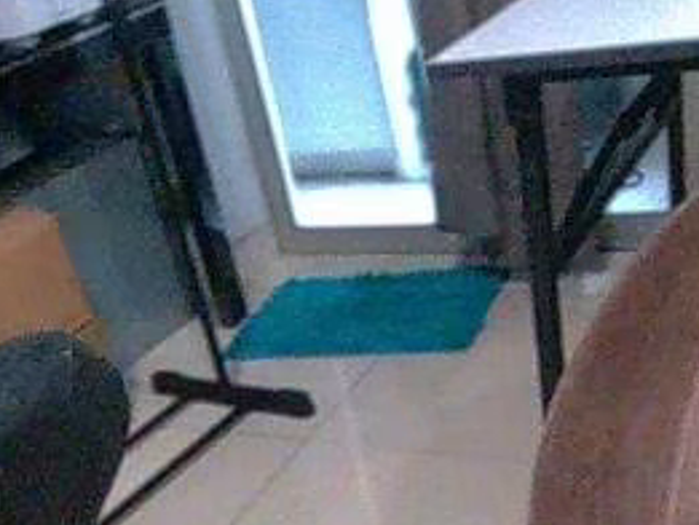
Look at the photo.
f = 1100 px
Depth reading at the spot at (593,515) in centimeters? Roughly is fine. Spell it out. Fifty-five centimetres
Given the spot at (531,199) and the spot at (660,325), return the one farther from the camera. The spot at (531,199)
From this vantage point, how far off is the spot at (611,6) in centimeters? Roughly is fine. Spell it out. One hundred one centimetres
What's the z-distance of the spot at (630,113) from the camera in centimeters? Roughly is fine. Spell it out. One hundred three centimetres
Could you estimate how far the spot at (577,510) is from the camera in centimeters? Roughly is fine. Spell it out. Fifty-five centimetres
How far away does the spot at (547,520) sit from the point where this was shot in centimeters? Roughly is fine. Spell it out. Fifty-six centimetres
